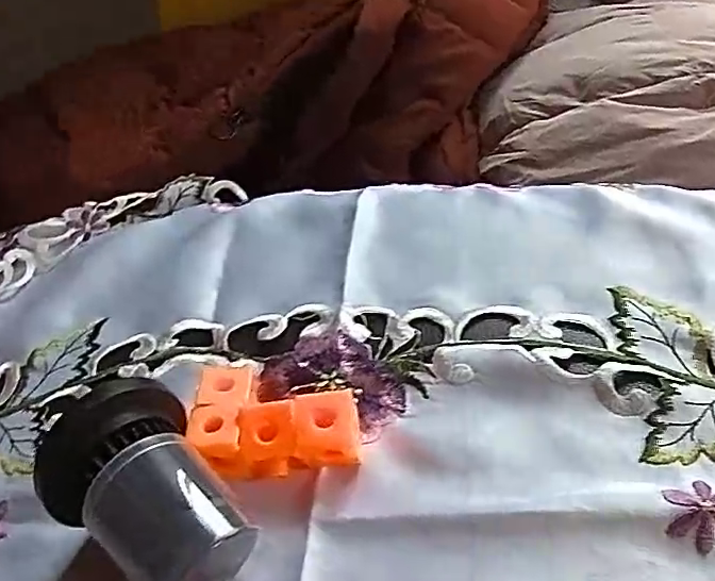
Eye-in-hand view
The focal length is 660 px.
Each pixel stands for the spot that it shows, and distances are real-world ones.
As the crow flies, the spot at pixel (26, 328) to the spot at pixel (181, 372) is 4.4in.
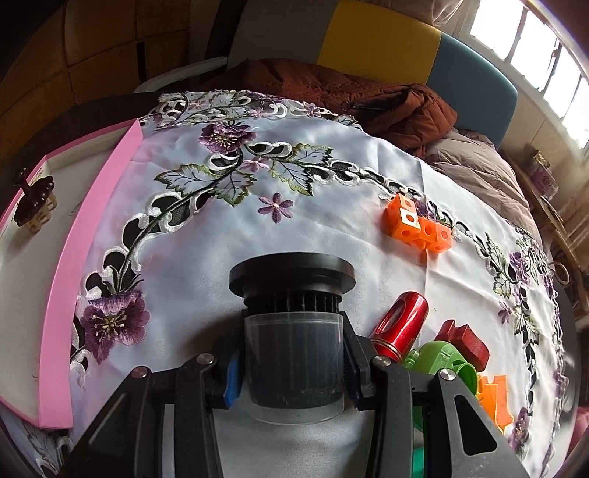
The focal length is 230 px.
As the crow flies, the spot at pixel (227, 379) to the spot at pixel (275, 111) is 12.3in.
